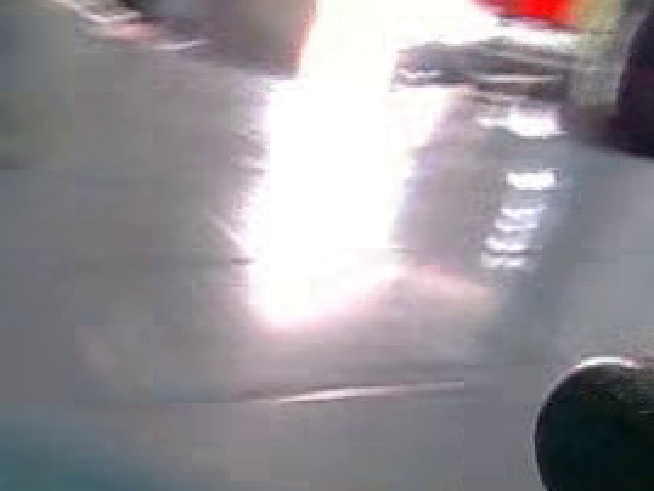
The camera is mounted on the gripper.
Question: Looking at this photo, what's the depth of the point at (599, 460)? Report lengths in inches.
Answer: ~3.7 in

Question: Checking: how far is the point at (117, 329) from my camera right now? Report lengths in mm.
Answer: ~335 mm

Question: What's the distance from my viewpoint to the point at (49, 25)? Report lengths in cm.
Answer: ~45.2 cm

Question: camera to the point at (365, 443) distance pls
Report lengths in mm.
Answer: ~300 mm

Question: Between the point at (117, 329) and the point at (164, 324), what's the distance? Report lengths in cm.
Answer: ~2.0 cm

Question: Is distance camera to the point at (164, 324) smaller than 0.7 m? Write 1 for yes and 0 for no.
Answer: 1

